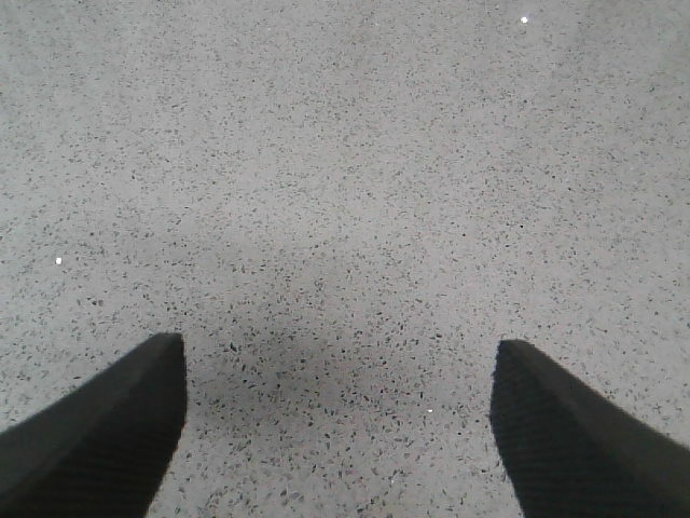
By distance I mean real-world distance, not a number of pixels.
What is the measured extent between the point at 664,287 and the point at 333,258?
209 mm

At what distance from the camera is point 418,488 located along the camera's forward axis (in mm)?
266

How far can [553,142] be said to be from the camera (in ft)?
1.30

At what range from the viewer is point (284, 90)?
408 mm

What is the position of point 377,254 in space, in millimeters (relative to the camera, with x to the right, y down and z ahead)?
(23, 5, 335)

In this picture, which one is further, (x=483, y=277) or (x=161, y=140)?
(x=161, y=140)

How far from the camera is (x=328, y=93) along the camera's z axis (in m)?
0.41

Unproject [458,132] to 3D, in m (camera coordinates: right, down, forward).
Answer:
(0.087, -0.085, 0.396)

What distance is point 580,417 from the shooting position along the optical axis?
8.3cm

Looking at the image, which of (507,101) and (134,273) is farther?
(507,101)

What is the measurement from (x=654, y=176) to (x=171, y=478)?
0.37 m

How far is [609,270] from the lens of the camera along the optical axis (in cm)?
34.0

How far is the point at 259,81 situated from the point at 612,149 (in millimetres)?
271

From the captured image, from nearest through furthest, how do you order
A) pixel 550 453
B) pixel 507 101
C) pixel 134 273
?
pixel 550 453, pixel 134 273, pixel 507 101

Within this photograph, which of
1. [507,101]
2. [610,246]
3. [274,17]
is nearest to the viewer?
[610,246]

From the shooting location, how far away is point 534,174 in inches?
14.92

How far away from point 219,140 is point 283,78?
0.08 m

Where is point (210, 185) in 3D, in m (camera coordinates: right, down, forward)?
(-0.087, -0.041, 0.356)

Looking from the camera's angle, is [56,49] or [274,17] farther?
[274,17]

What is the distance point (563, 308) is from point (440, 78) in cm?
20.7

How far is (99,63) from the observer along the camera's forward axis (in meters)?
0.41

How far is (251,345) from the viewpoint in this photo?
298 millimetres

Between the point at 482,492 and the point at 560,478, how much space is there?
0.20 meters
